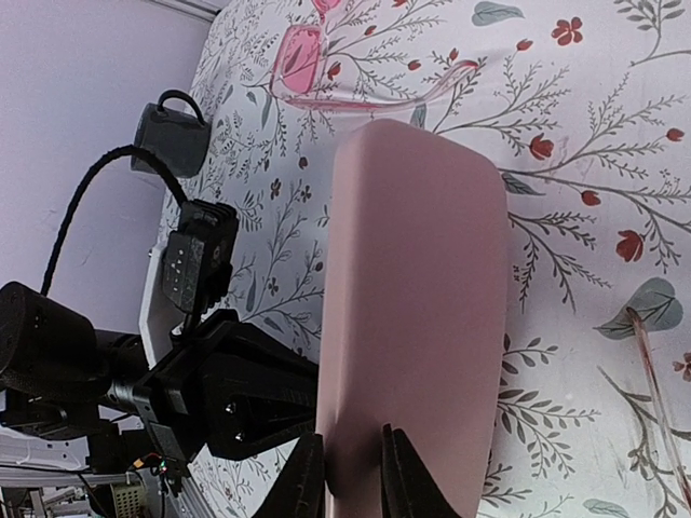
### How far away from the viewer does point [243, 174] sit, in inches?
The camera is 14 in from point [243, 174].

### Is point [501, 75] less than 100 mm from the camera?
No.

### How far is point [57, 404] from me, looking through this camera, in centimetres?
Close to 19 cm.

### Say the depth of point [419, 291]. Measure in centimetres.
Somewhere near 10 cm.

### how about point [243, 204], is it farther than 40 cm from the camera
No.

